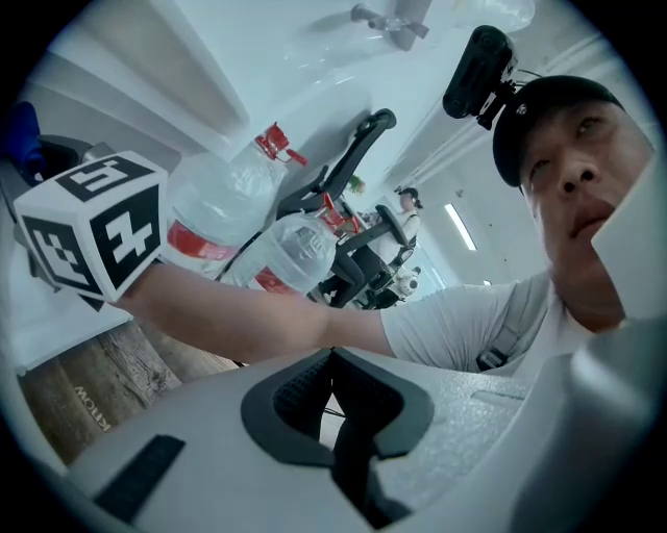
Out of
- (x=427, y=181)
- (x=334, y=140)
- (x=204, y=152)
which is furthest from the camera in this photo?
(x=427, y=181)

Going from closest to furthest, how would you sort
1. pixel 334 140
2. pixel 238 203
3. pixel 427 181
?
pixel 238 203 → pixel 334 140 → pixel 427 181

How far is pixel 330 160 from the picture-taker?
3.227ft

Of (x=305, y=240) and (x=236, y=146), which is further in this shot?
(x=305, y=240)

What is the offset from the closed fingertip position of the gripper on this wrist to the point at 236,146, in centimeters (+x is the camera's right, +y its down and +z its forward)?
(-12.8, -20.3, 3.8)

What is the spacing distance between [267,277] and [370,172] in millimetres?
2183

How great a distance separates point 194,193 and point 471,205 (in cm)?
385.8

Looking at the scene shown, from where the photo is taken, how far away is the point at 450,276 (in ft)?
13.313

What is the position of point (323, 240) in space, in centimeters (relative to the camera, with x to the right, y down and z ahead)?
(-3.0, -7.9, 47.3)

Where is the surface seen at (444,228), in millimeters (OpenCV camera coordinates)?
(2749, -955, 3381)

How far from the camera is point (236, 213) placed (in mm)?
291

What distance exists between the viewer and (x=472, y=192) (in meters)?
2.216

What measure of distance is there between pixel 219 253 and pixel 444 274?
17.187 feet

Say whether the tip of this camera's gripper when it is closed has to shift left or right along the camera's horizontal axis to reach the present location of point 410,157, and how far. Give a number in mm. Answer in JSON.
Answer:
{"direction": "right", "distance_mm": 1595}

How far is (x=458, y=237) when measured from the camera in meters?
3.178

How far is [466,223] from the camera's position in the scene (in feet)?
9.082

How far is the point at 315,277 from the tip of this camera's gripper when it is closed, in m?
0.403

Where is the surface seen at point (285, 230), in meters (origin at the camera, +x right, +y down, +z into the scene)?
(-0.138, -0.104, 0.433)

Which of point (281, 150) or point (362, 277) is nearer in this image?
point (281, 150)

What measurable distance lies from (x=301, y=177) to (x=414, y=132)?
6.170ft

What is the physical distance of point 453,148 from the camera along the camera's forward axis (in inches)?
66.89

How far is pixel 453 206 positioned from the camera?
8.951 feet

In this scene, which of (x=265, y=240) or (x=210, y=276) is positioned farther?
(x=265, y=240)

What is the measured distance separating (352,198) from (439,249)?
12.159ft

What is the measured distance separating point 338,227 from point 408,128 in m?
1.806

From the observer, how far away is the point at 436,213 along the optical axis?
3.361m
